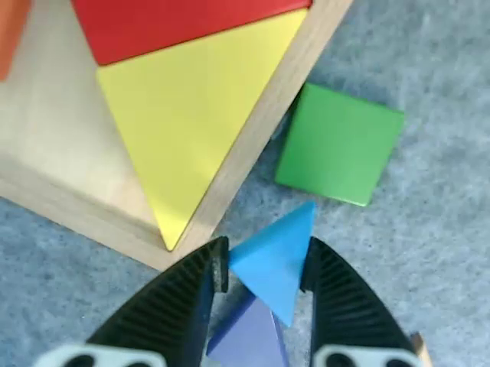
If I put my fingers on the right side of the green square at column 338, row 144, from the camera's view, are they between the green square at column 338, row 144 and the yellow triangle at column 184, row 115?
no
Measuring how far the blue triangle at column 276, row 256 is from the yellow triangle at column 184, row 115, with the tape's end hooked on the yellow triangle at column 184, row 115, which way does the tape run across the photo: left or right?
right
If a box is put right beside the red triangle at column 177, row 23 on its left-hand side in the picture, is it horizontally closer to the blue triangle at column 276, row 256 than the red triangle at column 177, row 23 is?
no
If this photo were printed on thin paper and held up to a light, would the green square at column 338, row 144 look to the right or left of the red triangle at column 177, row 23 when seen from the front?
right
